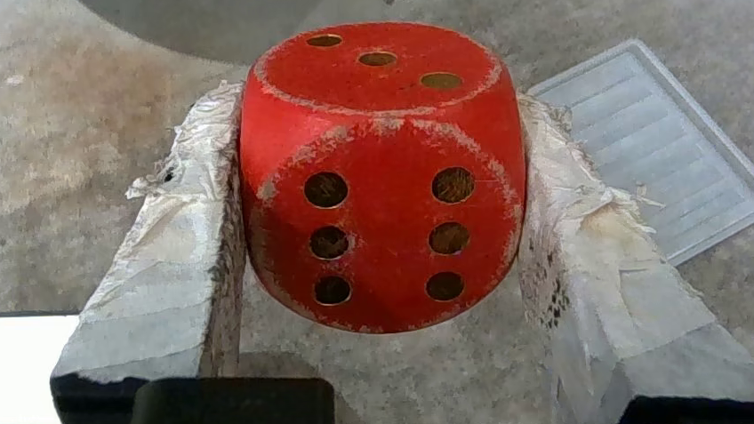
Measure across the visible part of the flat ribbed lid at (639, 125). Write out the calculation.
Real size ≈ 27.8 cm
Edge pixels: (586, 60), (731, 236)
Apparent size = sqrt((731 - 586)^2 + (236 - 60)^2) = 228 px
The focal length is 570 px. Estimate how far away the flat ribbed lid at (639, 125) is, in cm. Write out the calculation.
Distance = focal length * real size / apparent size = 570 * 27.8 / 228 = 69.5 cm
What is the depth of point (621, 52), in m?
0.781
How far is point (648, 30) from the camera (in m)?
0.794
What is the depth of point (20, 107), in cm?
84.8
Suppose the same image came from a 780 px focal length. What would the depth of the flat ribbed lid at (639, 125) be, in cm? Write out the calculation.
Distance = focal length * real size / apparent size = 780 * 27.8 / 228 = 95.1 cm
